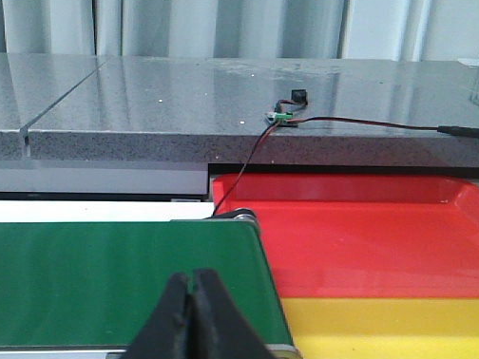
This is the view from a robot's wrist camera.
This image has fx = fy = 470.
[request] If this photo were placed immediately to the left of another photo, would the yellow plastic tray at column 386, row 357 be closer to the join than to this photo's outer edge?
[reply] yes
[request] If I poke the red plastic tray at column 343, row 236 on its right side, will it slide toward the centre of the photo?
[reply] yes
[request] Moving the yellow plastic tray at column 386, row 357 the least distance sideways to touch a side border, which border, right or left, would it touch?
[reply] right
